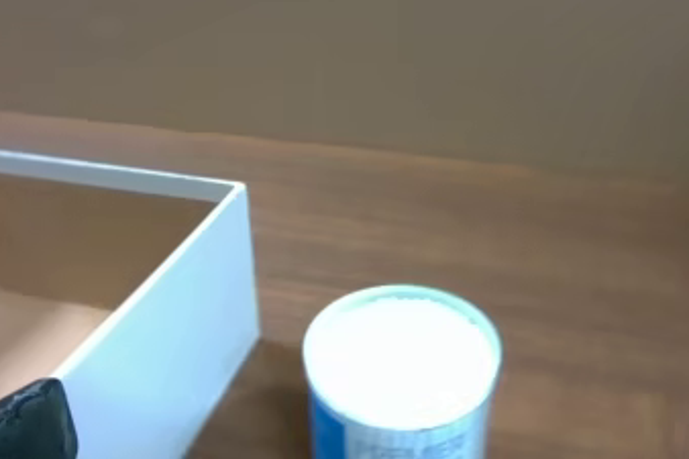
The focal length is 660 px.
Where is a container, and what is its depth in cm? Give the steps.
Pixel: (402, 343)
Edges: (312, 413), (488, 413)
Span in the image = 488 - 312 = 176 px
Real span ~ 6.7 cm
Distance from the camera = focal length * real span / span in the image = 660 * 6.7 / 176 = 25.1 cm
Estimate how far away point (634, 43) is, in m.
0.559
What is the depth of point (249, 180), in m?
0.582
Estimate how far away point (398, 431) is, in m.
0.238
